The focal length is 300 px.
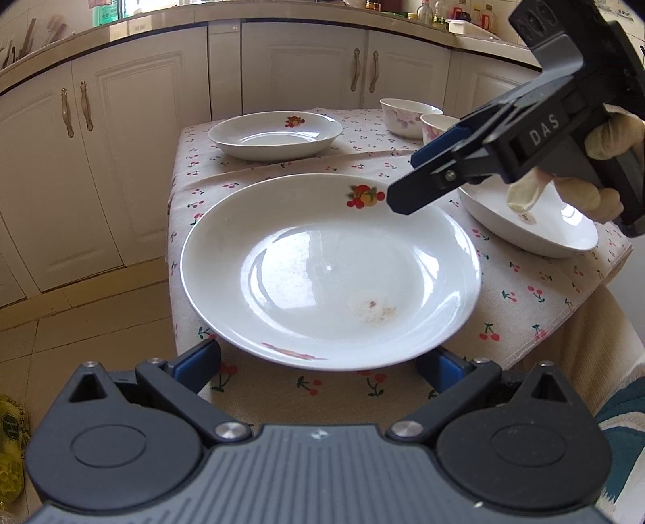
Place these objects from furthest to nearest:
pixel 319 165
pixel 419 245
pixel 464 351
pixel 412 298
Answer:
pixel 319 165 > pixel 419 245 > pixel 412 298 > pixel 464 351

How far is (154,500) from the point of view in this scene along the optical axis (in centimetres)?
3.3

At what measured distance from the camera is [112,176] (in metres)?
0.66

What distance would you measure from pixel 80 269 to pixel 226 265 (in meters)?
0.93

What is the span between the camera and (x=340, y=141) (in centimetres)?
41.6

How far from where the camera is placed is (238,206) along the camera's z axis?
0.21 m

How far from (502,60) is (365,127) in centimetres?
66.5

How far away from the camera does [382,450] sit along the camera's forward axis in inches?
1.96

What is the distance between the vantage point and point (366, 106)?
857 millimetres

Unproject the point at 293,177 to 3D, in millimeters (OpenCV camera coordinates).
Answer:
(-21, -76, 237)

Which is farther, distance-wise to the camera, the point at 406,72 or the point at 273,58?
the point at 406,72

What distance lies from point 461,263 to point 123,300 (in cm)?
104.1

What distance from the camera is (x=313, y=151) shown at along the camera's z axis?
336 millimetres

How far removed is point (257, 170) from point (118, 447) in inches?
12.29

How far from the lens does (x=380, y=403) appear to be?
13.0cm

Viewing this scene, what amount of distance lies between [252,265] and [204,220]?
45 mm

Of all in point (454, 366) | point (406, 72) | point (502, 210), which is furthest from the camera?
point (406, 72)

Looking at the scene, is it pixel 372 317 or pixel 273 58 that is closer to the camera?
pixel 372 317

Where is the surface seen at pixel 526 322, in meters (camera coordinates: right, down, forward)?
(0.138, 0.034, 0.164)

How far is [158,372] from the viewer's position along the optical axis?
8.4 cm

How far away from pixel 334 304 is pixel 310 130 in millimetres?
332

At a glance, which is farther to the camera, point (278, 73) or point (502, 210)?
point (278, 73)

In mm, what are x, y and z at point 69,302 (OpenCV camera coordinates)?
(-889, 112, 788)
